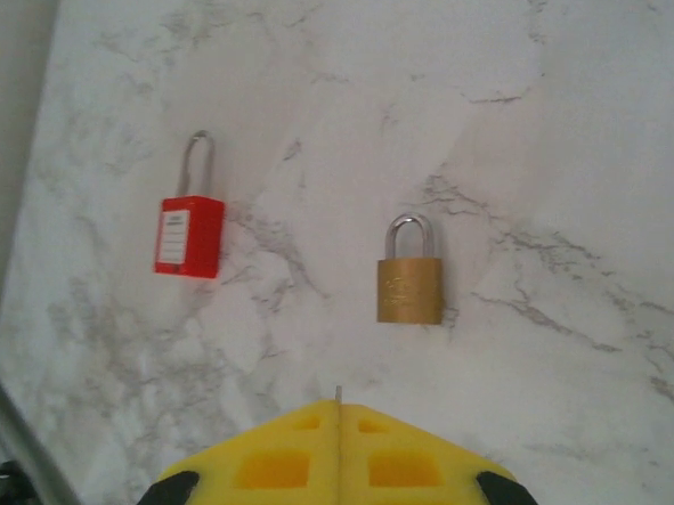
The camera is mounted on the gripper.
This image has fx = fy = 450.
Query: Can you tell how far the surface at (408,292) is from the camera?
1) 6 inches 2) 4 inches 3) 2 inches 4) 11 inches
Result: 1) 6 inches
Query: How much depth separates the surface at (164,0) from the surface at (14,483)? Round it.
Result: 3 inches
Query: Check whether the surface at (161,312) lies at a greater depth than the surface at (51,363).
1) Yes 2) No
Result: 2) No
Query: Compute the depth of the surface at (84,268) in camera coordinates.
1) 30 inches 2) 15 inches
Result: 2) 15 inches
